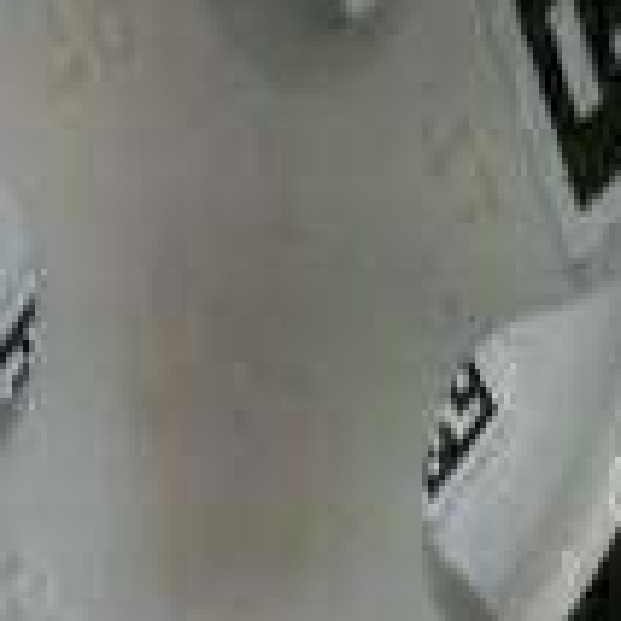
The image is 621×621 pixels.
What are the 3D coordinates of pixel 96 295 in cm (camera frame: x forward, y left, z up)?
(9.3, 2.1, 0.1)

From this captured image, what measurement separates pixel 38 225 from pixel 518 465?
0.489 feet

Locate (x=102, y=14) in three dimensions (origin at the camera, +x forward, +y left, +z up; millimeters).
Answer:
(88, 19, 16)

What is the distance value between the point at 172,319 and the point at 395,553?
0.03 metres

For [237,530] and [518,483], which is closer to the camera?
[237,530]

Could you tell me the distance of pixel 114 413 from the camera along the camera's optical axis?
0.313ft

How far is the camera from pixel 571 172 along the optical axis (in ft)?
0.30

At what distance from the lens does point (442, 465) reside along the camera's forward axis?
0.22 meters

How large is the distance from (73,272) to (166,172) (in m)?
0.01

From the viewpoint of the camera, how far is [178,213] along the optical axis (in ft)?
0.30

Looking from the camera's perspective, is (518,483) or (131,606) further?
(518,483)

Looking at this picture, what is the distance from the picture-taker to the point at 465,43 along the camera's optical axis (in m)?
0.09

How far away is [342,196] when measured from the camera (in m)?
0.09

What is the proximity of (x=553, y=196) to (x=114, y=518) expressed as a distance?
0.05 meters

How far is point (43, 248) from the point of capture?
0.302 feet

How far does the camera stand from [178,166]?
91 millimetres

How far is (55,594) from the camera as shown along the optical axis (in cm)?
9.9

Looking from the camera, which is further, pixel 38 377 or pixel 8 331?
pixel 8 331

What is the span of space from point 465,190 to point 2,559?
0.170 ft

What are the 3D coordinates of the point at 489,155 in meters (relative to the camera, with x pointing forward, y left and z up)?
(0.092, -0.018, 0.009)
